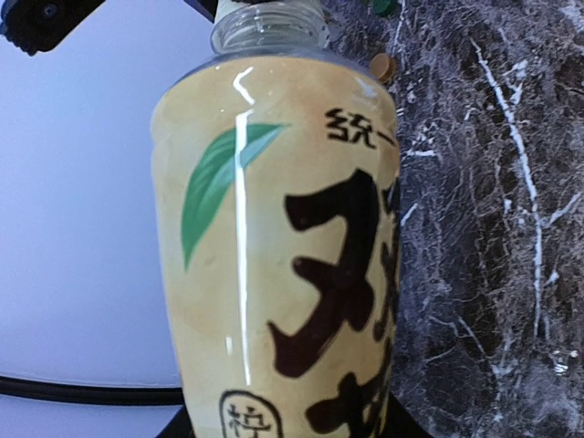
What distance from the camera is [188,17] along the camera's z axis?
591mm

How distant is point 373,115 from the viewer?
6.2cm

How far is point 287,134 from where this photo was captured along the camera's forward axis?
0.184ft

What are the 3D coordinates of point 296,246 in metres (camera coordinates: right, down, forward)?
(0.002, 0.005, 0.056)

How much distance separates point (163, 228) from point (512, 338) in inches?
10.22

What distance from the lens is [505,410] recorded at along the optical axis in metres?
0.178

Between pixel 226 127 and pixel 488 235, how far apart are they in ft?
0.825

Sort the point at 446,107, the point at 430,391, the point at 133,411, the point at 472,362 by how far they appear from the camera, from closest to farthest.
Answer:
the point at 472,362 < the point at 430,391 < the point at 446,107 < the point at 133,411

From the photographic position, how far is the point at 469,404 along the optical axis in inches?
8.23

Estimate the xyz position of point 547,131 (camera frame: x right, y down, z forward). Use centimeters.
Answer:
(20.8, -7.0, 18.0)

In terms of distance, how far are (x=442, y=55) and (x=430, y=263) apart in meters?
0.222

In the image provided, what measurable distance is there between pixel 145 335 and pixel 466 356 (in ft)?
1.844

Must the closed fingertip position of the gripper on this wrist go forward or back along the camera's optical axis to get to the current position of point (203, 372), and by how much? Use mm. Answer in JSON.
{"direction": "back", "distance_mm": 34}

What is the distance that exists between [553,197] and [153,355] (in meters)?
0.678

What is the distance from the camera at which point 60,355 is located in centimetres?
47.1

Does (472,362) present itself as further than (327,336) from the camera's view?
Yes

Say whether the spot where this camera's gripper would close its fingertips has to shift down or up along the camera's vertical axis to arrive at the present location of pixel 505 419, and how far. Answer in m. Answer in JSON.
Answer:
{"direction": "down", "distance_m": 0.109}

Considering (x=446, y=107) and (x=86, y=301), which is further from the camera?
(x=86, y=301)

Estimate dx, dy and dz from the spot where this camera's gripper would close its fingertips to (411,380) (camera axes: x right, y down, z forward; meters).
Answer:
(0.127, 0.108, 0.179)

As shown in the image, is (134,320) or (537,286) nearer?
(537,286)

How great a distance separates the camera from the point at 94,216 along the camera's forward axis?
51.8 cm

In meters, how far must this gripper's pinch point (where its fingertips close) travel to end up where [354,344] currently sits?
0.047

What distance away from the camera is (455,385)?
227 mm

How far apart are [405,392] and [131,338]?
608 mm

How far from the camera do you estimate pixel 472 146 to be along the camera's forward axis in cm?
24.6

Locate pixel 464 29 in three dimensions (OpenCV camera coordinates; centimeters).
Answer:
(18.8, -19.9, 24.7)

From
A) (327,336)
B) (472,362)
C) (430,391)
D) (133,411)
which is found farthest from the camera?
(133,411)
